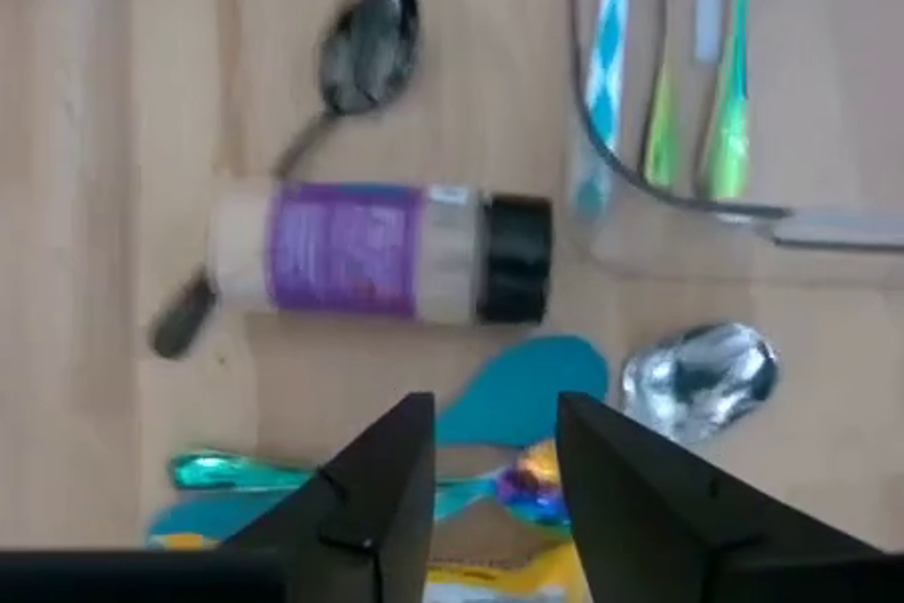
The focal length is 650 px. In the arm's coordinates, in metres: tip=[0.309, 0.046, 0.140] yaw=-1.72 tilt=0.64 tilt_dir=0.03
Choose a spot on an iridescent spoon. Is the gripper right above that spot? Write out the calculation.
Iridescent spoon: at (661, 157)
Where the gripper would land: (507, 451)
Offset right in the image ≈ 0.062 m
Offset up in the image ≈ 0.108 m
Image right, in the arm's axes = (cos(yaw), sin(yaw)) = (cos(-1.72), sin(-1.72)) = (-0.149, -0.989)
Image up, in the arm's axes = (-sin(yaw), cos(yaw)) = (0.989, -0.149)
Move = offset right × image right + offset up × image up = 0.062 × (-0.149, -0.989) + 0.108 × (0.989, -0.149) = (0.098, -0.077) m
New position = tip + move = (0.309, 0.046) + (0.098, -0.077) = (0.407, -0.031) m
Length of the move = √(0.098² + (-0.077)²) = 0.125 m
Lined up (within 0.02 m)? 0.125 ≥ 0.02, so no
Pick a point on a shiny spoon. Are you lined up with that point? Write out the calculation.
Shiny spoon: at (372, 39)
Where the gripper would land: (507, 451)
Offset right in the image ≈ -0.047 m
Offset up in the image ≈ 0.154 m
Image right, in the arm's axes = (cos(yaw), sin(yaw)) = (cos(-1.72), sin(-1.72)) = (-0.149, -0.989)
Image up, in the arm's axes = (-sin(yaw), cos(yaw)) = (0.989, -0.149)
Move = offset right × image right + offset up × image up = -0.047 × (-0.149, -0.989) + 0.154 × (0.989, -0.149) = (0.159, 0.024) m
New position = tip + move = (0.309, 0.046) + (0.159, 0.024) = (0.468, 0.070) m
Length of the move = √(0.159² + 0.024²) = 0.161 m
Lined up (within 0.02 m)? 0.161 ≥ 0.02, so no
